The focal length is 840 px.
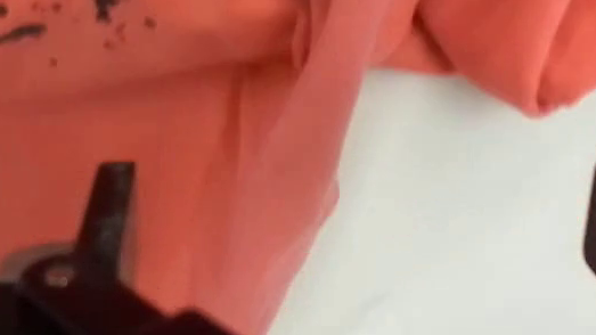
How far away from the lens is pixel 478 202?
1.112ft

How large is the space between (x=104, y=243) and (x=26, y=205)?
0.688 ft

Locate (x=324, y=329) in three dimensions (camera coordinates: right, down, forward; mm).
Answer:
(10, 68, 367)

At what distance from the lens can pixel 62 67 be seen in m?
0.28

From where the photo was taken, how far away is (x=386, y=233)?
0.34m

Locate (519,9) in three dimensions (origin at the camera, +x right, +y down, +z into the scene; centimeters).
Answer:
(7.1, -5.2, 27.7)

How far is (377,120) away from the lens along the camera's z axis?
1.044 feet

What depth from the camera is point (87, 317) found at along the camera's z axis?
0.11 metres

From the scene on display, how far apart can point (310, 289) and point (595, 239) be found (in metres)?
0.20

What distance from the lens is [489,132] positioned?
12.75 inches

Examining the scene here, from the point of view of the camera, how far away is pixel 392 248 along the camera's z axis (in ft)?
1.14

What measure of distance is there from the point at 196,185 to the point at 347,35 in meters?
0.10

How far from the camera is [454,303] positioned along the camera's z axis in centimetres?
36.4

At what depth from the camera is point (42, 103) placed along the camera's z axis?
0.29 meters

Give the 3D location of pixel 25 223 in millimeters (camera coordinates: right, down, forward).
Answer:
(-108, 23, 325)

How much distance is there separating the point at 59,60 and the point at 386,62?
0.11 m

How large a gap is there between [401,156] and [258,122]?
61 millimetres
